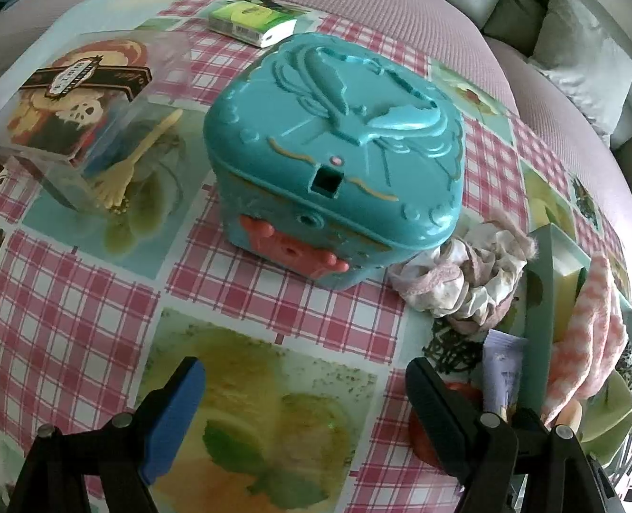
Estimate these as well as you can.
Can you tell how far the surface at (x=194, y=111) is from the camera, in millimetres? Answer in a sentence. I'd estimate 167 millimetres.
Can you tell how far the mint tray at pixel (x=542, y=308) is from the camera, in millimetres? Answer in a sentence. I'd estimate 168 millimetres.
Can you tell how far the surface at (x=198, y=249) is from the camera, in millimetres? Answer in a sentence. I'd estimate 140 millimetres.
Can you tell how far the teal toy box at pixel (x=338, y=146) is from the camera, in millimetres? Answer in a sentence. I'd estimate 71 millimetres.
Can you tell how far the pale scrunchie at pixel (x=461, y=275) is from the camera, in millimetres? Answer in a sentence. I'd estimate 147 millimetres.
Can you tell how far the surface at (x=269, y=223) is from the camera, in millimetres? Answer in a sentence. I'd estimate 97 millimetres.
